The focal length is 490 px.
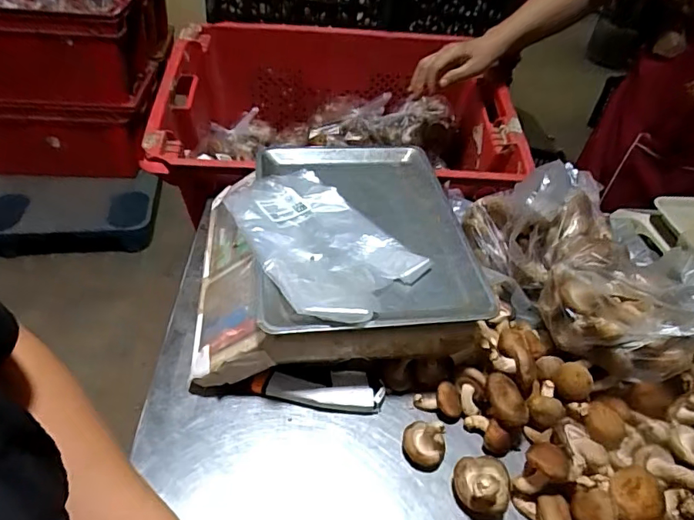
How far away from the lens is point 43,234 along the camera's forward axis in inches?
68.33

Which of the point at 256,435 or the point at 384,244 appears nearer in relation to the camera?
the point at 256,435

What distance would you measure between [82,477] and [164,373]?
0.229 metres

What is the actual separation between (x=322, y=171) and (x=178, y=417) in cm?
36.8

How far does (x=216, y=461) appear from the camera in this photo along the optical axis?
472 millimetres

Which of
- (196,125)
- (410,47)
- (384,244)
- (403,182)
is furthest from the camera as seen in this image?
(410,47)

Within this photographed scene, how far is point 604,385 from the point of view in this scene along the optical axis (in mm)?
543

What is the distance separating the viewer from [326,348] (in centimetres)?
49.8

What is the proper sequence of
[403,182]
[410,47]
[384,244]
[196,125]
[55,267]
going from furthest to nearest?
[55,267]
[410,47]
[196,125]
[403,182]
[384,244]

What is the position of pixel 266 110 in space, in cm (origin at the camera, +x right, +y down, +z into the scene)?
(-19.0, -35.6, 115.6)

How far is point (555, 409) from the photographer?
50.3cm

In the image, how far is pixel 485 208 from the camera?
0.677 m

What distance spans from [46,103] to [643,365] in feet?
6.765

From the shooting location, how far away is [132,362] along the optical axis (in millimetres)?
1481

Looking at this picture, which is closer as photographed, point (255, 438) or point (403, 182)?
point (255, 438)

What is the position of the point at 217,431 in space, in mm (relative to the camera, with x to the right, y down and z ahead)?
(-132, 174, 496)

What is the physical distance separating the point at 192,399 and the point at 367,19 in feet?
4.473

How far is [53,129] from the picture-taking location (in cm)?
180.6

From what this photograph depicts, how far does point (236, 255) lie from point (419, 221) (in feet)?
0.763

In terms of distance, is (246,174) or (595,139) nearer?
(246,174)

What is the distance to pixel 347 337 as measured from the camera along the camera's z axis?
0.495 m

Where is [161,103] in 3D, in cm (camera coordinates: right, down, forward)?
(-34.2, -28.9, 89.8)

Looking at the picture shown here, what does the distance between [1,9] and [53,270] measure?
922mm
